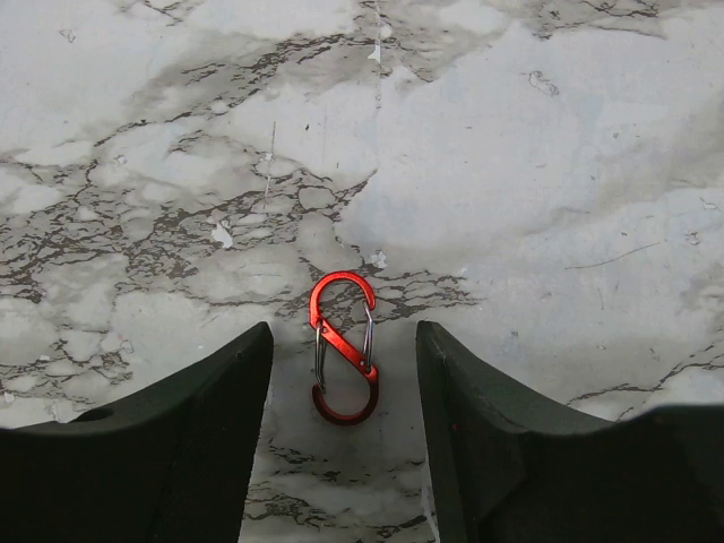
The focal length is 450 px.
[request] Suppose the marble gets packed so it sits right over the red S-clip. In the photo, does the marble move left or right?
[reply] Left
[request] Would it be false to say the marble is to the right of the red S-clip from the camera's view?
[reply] No
